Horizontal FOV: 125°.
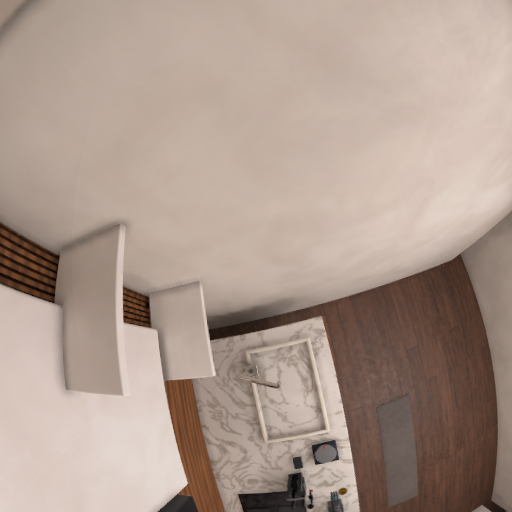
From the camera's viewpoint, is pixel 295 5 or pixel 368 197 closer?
pixel 295 5

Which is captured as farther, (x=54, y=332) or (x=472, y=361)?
(x=472, y=361)

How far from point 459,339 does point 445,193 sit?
234.5 centimetres

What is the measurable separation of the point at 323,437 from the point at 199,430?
34.69 inches

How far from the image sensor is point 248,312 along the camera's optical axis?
2.043 meters

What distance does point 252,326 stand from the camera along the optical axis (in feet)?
8.233

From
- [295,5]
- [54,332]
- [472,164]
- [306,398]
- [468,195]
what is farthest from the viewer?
[306,398]

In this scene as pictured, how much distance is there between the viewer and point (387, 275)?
77.07 inches

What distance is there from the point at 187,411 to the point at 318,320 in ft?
3.667

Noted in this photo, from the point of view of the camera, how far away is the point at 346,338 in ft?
7.424

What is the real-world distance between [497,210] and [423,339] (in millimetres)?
1612

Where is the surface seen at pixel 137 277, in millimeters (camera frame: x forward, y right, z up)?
(923, -512, -93)

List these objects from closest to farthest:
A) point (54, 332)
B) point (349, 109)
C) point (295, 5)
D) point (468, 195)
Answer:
point (295, 5), point (349, 109), point (54, 332), point (468, 195)

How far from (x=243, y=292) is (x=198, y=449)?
119.2 centimetres

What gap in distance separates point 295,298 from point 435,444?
8.439 feet

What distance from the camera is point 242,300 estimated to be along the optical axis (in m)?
1.599

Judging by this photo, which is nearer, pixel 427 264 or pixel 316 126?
pixel 316 126

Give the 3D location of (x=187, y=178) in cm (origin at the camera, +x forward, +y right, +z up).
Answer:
(49.8, -15.6, 17.6)

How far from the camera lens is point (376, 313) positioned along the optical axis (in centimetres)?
228.9

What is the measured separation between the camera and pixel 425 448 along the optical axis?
1520 mm

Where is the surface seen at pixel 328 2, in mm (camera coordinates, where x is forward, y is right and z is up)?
(186, 107, 374)

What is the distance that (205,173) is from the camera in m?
0.497

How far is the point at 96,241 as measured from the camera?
1.867 ft
